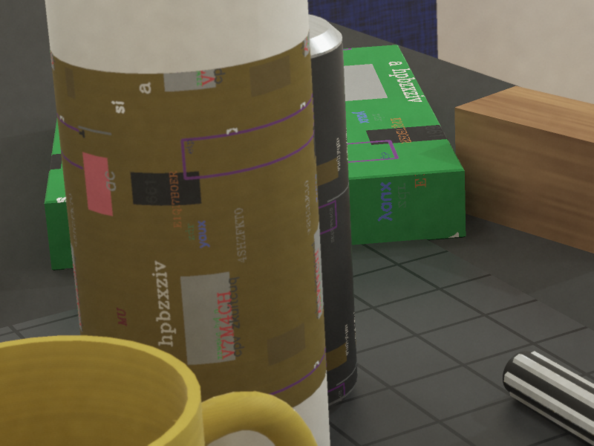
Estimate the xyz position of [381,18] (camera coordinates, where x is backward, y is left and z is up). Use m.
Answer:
(-2.509, -0.122, 0.296)

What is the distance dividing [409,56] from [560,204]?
308 mm

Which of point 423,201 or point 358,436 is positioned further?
point 423,201

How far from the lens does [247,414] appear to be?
0.431m

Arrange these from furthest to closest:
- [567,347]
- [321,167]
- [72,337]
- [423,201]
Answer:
1. [423,201]
2. [567,347]
3. [321,167]
4. [72,337]

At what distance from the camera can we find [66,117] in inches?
19.62

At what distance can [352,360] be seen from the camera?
60.9 cm

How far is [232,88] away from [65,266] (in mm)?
282

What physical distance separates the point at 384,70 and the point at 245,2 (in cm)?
42.0

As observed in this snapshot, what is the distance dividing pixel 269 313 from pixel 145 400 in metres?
0.080

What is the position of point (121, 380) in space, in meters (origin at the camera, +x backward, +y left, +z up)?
(-0.439, 0.044, -0.040)

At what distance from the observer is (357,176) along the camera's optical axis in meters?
0.742

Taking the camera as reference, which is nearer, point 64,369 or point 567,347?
point 64,369

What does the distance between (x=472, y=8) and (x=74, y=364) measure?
9.149 feet

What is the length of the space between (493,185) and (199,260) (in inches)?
11.58

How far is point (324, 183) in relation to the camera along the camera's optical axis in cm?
57.5

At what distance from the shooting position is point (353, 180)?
2.430 ft

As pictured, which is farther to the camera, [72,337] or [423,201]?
[423,201]

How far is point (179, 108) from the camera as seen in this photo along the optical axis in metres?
0.478

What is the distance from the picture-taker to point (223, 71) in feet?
1.565

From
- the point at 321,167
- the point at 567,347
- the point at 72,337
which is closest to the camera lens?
the point at 72,337

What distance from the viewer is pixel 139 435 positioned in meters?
0.442

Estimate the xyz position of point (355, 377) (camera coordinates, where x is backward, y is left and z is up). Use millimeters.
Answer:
(-615, -21, -55)
